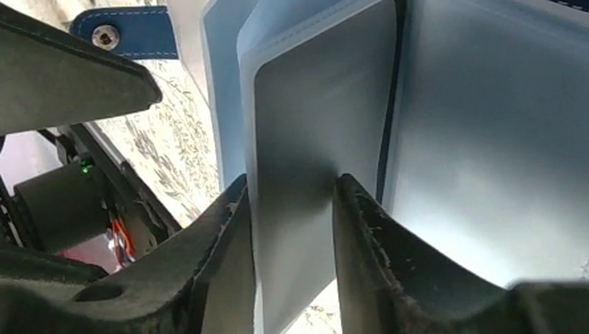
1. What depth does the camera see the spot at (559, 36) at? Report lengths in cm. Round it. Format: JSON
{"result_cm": 11}
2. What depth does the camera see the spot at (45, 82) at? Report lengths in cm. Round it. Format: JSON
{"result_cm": 15}
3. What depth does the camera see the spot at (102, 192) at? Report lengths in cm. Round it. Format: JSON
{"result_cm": 45}
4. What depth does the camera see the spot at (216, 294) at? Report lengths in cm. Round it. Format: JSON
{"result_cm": 8}
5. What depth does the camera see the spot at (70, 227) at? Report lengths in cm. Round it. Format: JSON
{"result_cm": 43}
